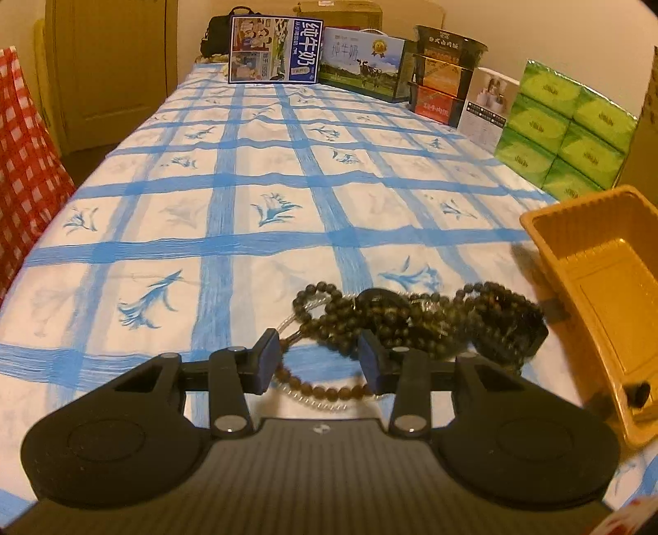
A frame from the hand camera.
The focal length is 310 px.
How far from the camera would you say the point at <177, 256> is? Answer: 23.9 centimeters
Tell me the distance from the viewpoint to the point at <201, 126>. Answer: 47.4 centimeters
Looking at this photo, what's the depth of the point at <214, 207>? Answer: 29.8 centimeters
Tell me how far it is between the point at <408, 438> and the point at <177, 256>. Answer: 23.5 centimeters
Who's farther from the camera here, the point at <303, 85> or the point at <408, 438>? Answer: the point at <303, 85>
The point at <369, 161> or the point at <337, 258>: which one is nearer the camera? Answer: the point at <337, 258>
Now find how far the point at <369, 161> is from the point at <214, 207>. Answer: 23.9 centimeters
